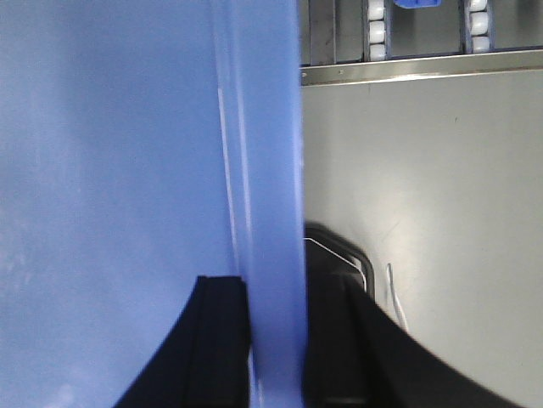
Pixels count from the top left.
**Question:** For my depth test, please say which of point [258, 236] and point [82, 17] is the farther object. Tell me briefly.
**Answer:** point [82, 17]

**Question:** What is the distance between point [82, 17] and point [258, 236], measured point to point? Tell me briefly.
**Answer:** Roughly 126 mm.

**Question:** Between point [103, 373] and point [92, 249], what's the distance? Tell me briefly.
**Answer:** Best guess: 60 mm.

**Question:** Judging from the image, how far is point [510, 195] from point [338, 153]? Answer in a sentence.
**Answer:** It comes to 415 mm.

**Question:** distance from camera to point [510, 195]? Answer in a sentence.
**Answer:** That's 1006 mm.

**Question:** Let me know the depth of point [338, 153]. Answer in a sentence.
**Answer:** Its depth is about 1039 mm.

